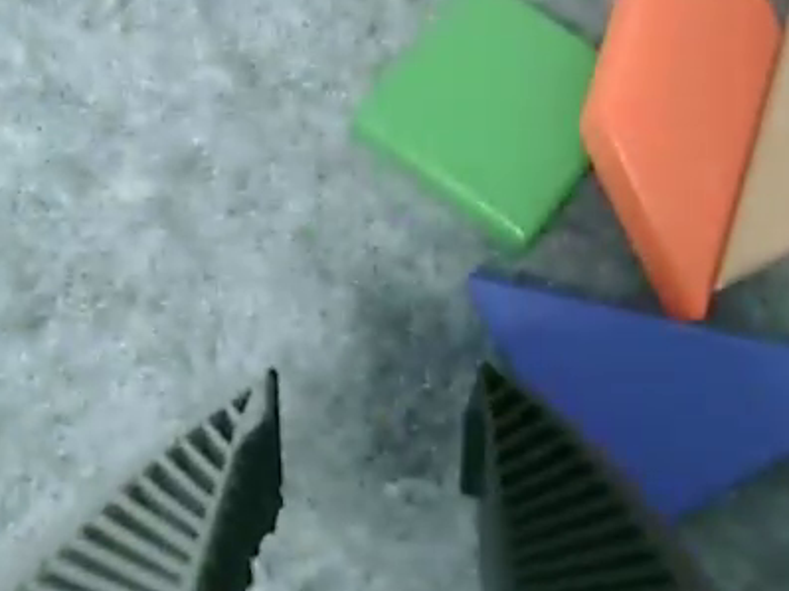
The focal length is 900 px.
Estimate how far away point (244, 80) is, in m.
0.155
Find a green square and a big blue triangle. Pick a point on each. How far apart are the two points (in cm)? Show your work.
Green square: at (487, 111), depth ≈ 13.2 cm
Big blue triangle: at (675, 396), depth ≈ 12.2 cm
Difference in the image plane ≈ 4.7 cm
Depth difference = 13.2 − 12.2 = 1.0 cm
Distance = √(difference in the image plane² + depth difference²) = √(4.7² + 1.0²) = 4.8 cm
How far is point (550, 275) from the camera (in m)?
0.139
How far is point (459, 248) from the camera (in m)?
0.143
